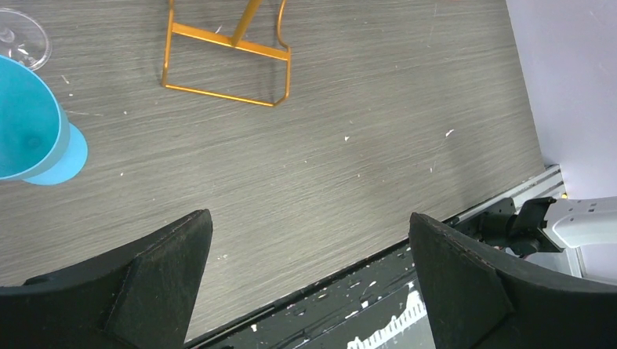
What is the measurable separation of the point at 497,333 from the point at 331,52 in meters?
0.51

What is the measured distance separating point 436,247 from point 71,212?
398 mm

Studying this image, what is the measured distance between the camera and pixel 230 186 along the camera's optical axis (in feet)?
1.48

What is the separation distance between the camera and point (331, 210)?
0.51 m

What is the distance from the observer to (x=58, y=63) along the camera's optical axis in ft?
1.24

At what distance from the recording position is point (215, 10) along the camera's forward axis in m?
0.46

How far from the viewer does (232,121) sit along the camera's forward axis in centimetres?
45.8

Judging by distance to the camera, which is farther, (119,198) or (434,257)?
(119,198)

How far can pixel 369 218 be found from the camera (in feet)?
1.79

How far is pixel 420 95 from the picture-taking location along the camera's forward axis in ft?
2.01

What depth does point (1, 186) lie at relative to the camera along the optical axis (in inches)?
13.74

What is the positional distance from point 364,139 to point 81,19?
405mm

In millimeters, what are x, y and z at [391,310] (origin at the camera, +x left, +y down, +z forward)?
(-135, 222, 546)

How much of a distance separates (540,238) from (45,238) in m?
0.66

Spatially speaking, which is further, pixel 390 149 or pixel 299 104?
pixel 390 149

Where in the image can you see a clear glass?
(18, 36)

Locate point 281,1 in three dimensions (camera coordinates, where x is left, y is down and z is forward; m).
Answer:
(0.040, -0.256, 0.502)

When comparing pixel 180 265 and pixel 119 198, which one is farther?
pixel 119 198
